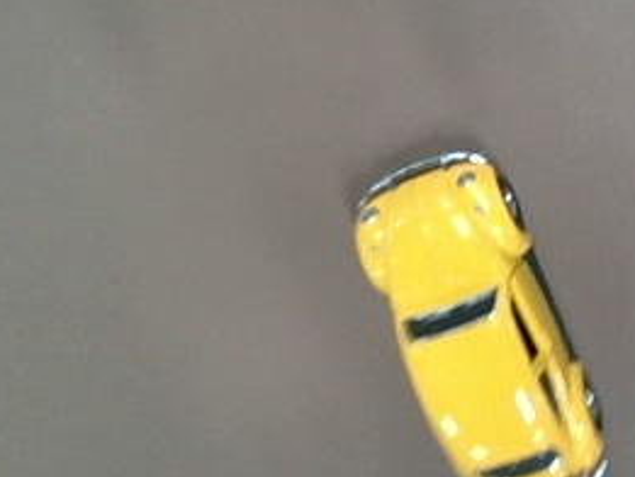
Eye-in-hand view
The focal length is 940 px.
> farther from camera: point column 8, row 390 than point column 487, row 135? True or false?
True.
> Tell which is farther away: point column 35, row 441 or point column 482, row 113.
Point column 35, row 441.
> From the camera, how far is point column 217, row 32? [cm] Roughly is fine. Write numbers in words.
Twenty-nine centimetres.
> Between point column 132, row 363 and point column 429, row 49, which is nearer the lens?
Point column 429, row 49.
